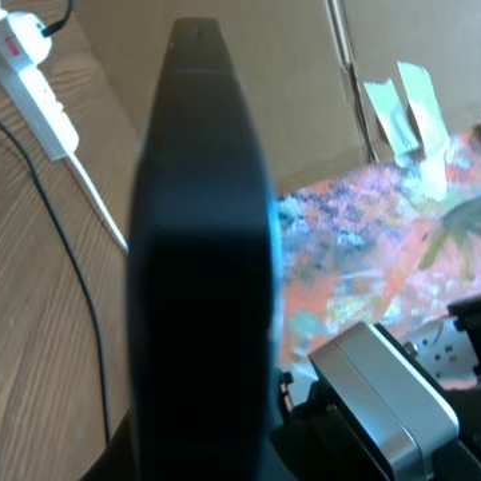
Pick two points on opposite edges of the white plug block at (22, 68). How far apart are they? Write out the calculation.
Physical size ≈ 6.0 cm
Opposite edges: (0, 83), (48, 53)
Apparent size = √((48 - 0)² + (83 - 53)²) = 57 px
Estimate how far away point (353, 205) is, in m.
1.00
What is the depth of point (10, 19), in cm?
41.5
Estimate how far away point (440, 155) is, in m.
0.94
